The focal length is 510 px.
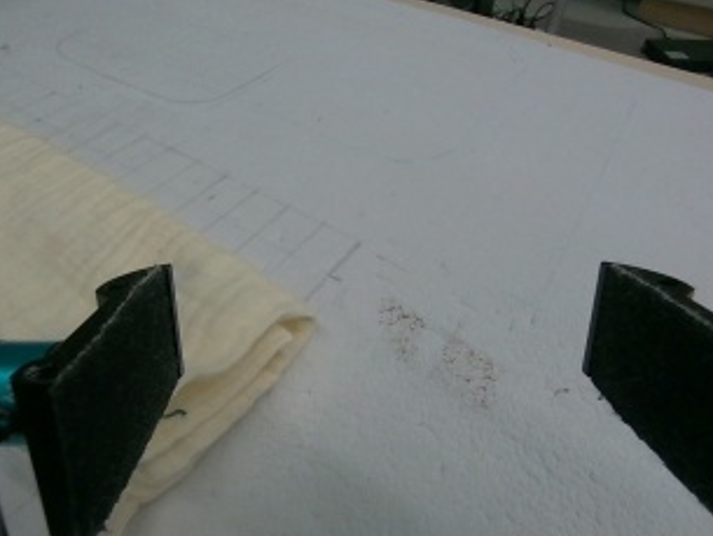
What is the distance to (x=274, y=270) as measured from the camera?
0.678ft

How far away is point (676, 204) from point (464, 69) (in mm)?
158

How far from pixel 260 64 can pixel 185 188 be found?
0.441 feet

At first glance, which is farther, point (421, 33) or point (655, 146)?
point (421, 33)

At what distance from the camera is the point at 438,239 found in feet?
0.743

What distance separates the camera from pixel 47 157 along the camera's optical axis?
0.697ft

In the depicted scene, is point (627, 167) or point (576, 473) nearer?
point (576, 473)

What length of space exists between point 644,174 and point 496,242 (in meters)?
0.106

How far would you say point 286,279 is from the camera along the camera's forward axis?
8.00 inches

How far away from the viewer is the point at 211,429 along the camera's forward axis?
0.150 m

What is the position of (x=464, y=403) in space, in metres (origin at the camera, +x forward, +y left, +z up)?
(0.172, -0.036, -0.045)

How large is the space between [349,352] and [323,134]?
0.141 m

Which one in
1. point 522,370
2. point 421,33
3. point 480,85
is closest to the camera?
point 522,370

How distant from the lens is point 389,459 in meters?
0.156

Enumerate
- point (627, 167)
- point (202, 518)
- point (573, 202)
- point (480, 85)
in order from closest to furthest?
point (202, 518)
point (573, 202)
point (627, 167)
point (480, 85)

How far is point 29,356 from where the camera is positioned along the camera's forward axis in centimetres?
7.2

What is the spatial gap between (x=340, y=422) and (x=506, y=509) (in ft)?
0.179

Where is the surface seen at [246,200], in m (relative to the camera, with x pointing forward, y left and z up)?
(0.235, 0.052, 0.032)

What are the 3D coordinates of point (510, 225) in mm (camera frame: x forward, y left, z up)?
(237, -70, 19)

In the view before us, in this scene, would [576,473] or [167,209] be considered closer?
[576,473]

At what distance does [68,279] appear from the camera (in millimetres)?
171

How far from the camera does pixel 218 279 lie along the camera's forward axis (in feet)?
0.555

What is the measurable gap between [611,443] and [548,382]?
0.026 metres
